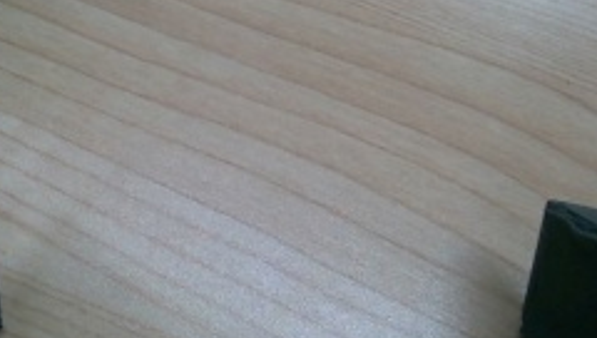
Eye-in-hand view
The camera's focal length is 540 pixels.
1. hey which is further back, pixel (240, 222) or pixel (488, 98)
pixel (488, 98)
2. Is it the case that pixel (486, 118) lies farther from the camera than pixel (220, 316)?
yes
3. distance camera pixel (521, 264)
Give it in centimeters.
11 cm
